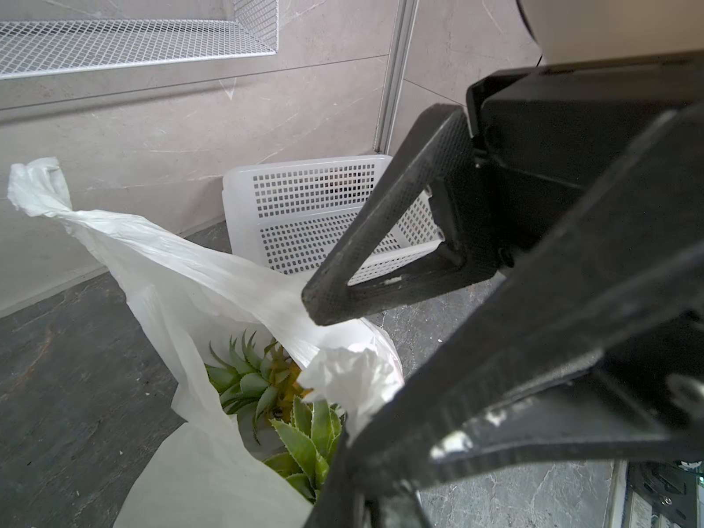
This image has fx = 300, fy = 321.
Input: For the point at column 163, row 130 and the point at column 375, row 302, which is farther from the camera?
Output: The point at column 163, row 130.
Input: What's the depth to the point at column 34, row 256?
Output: 433 mm.
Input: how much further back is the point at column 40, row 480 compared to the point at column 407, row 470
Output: 265 mm.
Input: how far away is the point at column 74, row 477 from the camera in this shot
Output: 327 mm.
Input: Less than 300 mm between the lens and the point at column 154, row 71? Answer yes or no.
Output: No.
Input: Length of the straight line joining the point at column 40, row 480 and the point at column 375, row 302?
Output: 425 mm.
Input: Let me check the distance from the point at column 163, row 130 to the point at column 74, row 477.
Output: 416 mm.
